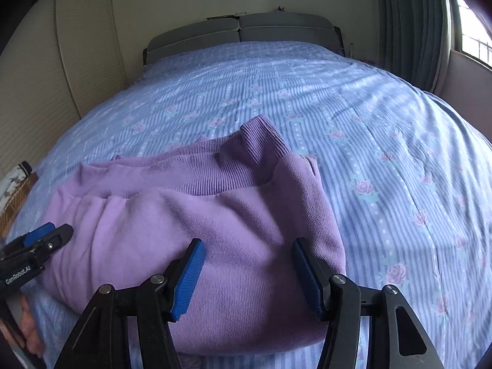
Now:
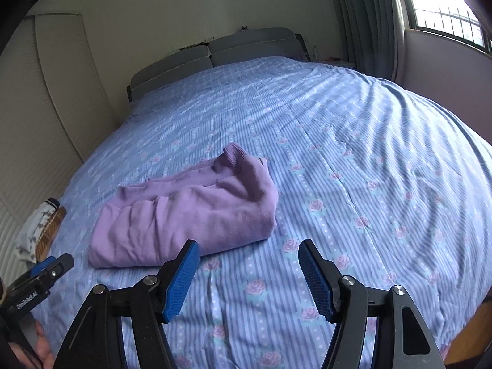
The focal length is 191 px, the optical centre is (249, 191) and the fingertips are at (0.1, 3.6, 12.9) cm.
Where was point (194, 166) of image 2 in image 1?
[185, 148]
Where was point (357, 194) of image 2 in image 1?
[444, 257]
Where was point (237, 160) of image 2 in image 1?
[265, 155]
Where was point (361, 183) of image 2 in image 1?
[449, 237]
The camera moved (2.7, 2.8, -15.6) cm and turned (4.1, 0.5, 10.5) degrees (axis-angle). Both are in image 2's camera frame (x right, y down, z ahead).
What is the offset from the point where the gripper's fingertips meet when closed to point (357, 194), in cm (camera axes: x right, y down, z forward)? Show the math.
Match in image 1: (444, 257)
Lens distortion: too large to triangulate
Depth ≈ 24.7 cm
Right of the camera ≈ 15.8 cm
Down from the camera ≈ 0.5 cm
From the fingertips = (right, down, depth) − fingertips = (15.8, 0.5, 24.7) − (0.1, 3.6, 12.9) = (15.7, -3.1, 11.8) cm
Between the fingers? no
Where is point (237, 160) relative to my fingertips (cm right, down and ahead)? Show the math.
Match in image 1: (265, 155)
Lens distortion: small
Without the rotation = (265, 155) rotated by (-4.1, -0.5, -10.5) degrees = (258, 167)
Parallax in x = 258 − 237 = 21 px
Pixels from centre = 258 − 249 = 9 px
Depth = (focal length × move right − pixels from centre × move ahead) / parallax = (191 × 2.7 − 9 × (-15.6)) / 21 = (515.7 − (-140.4)) / 21 = 656.1 / 21 = 31.2 cm
Right of the camera = (x − centre x) × depth / focal length = (237 − 249) × 31.2 / 191 = -2.0 cm
Down from the camera = (y − centre y) × depth / focal length = (160 − 191) × 31.2 / 191 = -5.1 cm
From the fingertips = (right, down, depth) − fingertips = (-2.0, -5.1, 31.2) − (0.1, 3.6, 12.9) = (-2.1, -8.7, 18.3) cm
Between the fingers? no
